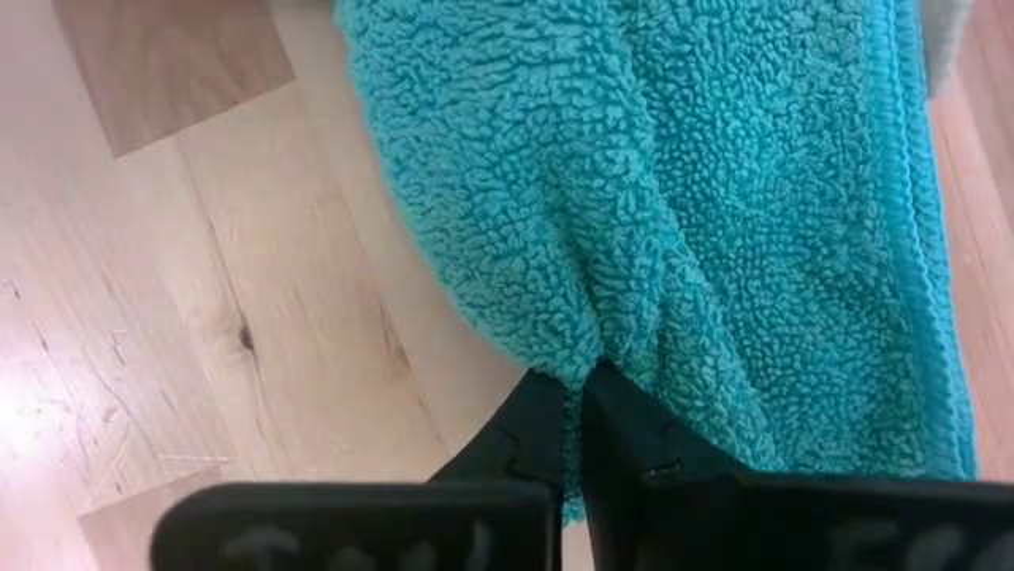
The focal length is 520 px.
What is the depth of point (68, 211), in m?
0.095
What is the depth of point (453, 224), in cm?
8.6
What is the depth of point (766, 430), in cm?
10.0
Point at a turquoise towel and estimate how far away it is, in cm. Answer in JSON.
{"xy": [656, 156], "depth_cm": 9.3}
